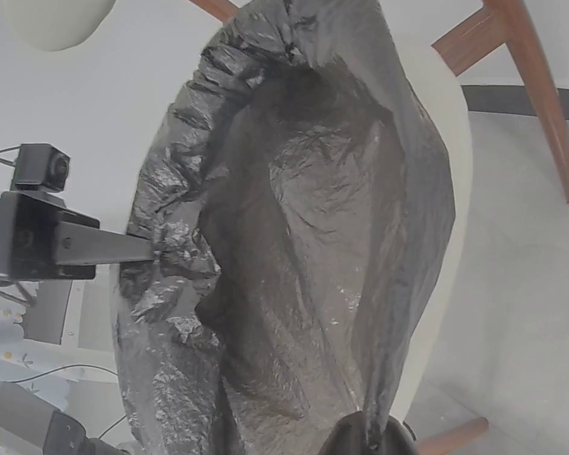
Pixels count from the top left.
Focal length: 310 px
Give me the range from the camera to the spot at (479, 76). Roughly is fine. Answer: about 47 cm
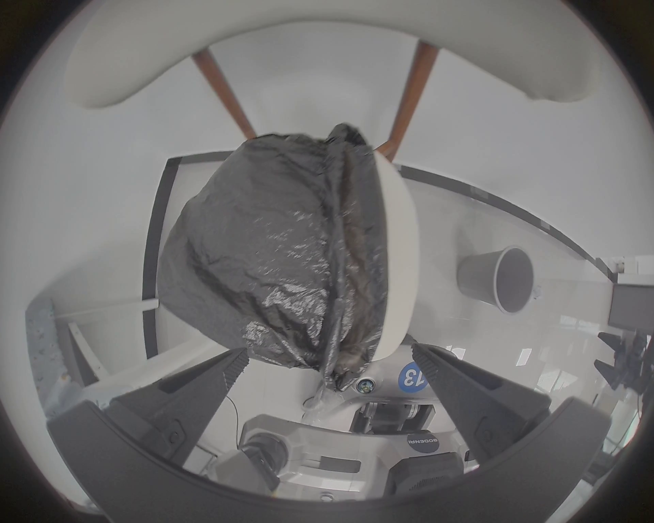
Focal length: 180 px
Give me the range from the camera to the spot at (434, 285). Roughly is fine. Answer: about 61 cm
